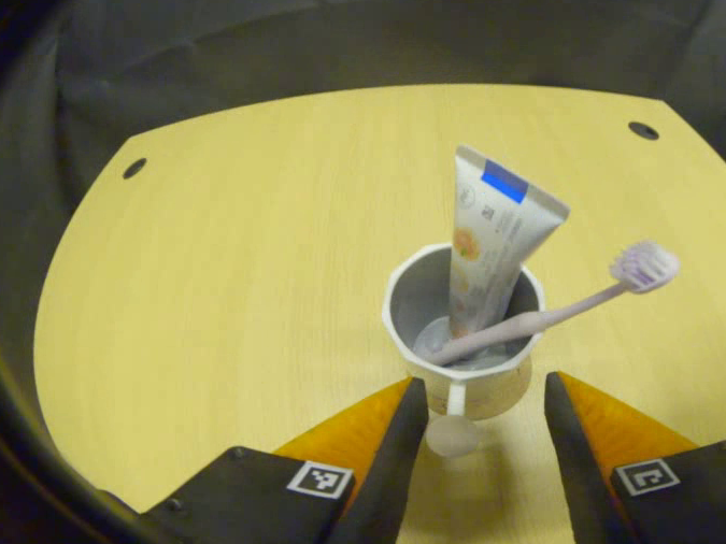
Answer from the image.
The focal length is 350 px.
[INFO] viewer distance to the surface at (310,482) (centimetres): 7
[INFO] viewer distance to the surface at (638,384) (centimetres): 21
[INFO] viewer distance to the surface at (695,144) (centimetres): 33
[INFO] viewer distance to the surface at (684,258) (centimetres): 25
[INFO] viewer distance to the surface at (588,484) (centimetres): 6
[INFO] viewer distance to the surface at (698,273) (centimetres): 23
